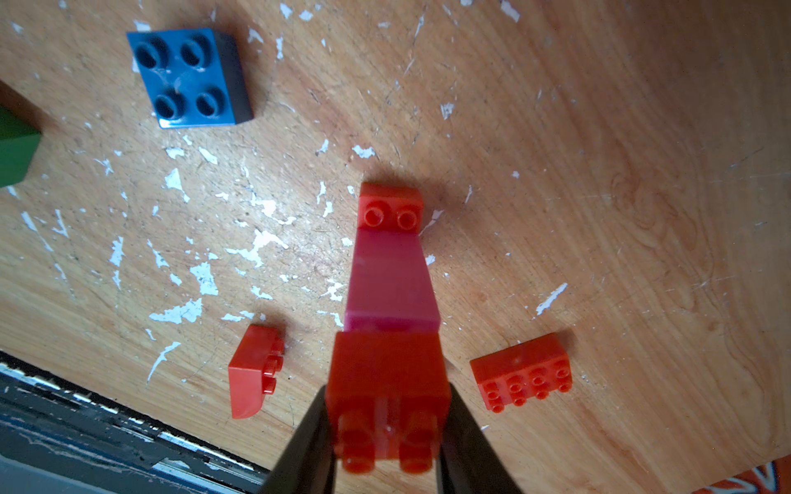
> Moving the red studded plastic brick @ (528, 369) toward the blue brick @ (188, 60): up or down, as seen in the picture?
up
> So to get the blue brick @ (188, 60) to the red studded plastic brick @ (528, 369), are we moving it closer to the camera or farther from the camera?
farther
> Versus the red studded plastic brick @ (528, 369), is the blue brick @ (188, 60) further right or further left in the image?
left
